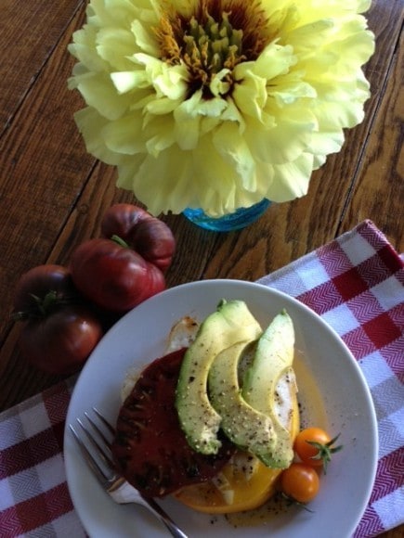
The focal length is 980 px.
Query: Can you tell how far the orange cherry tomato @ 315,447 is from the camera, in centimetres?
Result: About 67.6 centimetres.
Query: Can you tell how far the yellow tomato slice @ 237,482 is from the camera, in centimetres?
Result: About 67.0 centimetres.
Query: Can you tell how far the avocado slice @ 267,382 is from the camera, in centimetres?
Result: About 67.0 centimetres.
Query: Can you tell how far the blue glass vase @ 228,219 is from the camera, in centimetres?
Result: About 76.1 centimetres.
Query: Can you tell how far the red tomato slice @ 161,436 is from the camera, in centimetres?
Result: About 68.2 centimetres.
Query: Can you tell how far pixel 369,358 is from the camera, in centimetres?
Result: About 74.4 centimetres.
